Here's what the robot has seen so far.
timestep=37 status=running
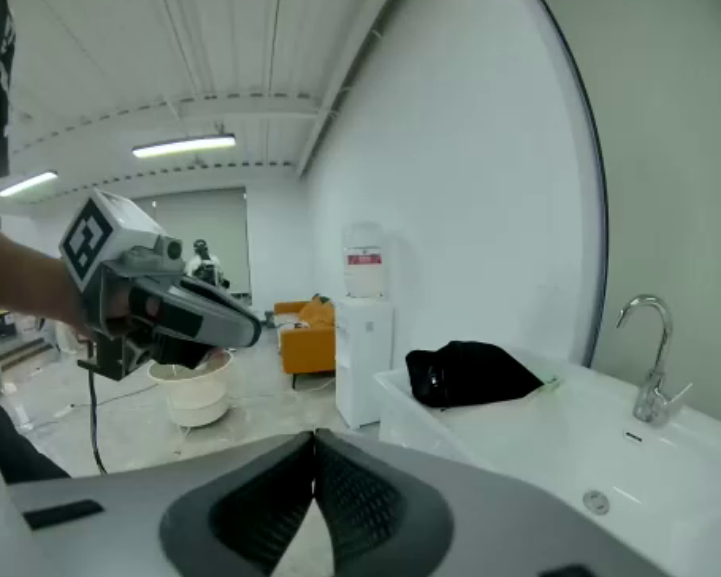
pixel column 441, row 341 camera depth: 1.10 m
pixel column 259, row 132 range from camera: 2.63 m
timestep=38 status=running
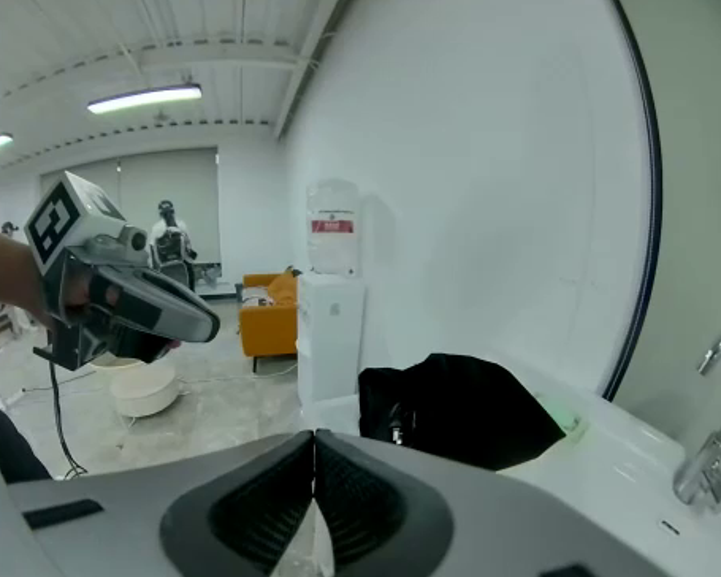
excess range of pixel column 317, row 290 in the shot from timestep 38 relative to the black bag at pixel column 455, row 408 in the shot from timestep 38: 0.77 m
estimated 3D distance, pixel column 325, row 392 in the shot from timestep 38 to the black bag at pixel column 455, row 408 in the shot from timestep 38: 1.06 m
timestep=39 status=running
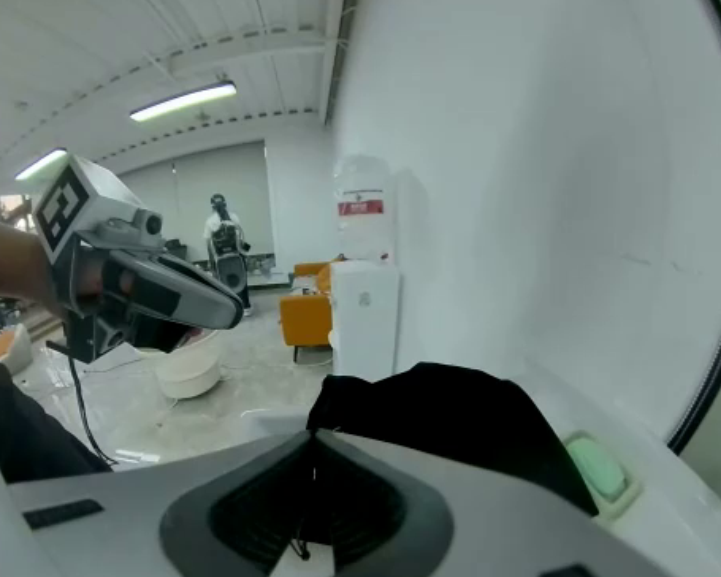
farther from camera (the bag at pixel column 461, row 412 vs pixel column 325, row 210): pixel column 325, row 210
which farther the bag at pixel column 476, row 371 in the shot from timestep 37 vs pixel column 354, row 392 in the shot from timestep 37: pixel column 354, row 392 in the shot from timestep 37
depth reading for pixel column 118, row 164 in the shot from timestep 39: 2.72 m
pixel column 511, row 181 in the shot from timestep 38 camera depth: 0.55 m
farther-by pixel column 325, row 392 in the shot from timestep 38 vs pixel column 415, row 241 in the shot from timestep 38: 0.35 m
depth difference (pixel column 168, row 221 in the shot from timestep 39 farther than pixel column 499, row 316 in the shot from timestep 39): 2.73 m
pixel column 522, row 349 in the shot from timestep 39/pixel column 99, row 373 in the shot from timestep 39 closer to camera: pixel column 522, row 349 in the shot from timestep 39
